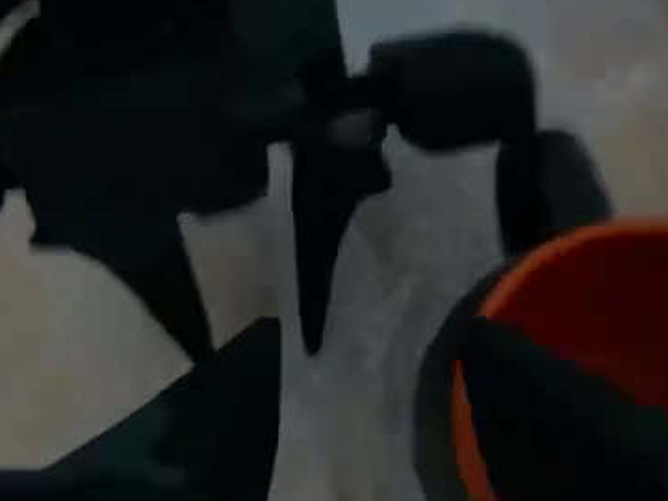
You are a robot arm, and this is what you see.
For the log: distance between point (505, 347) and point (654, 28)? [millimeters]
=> 230
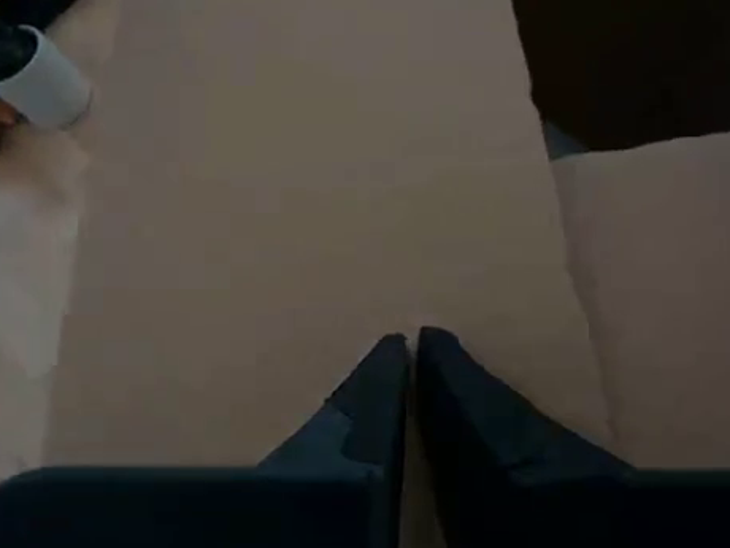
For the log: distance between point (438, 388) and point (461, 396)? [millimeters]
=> 8
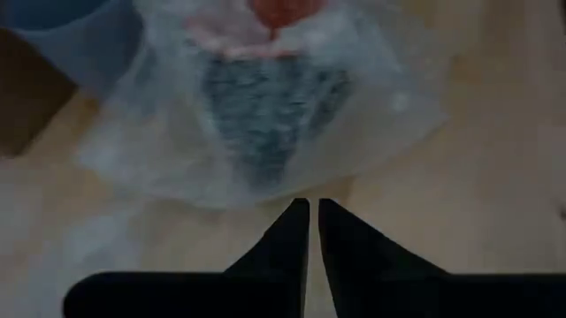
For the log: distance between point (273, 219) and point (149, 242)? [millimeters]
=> 91
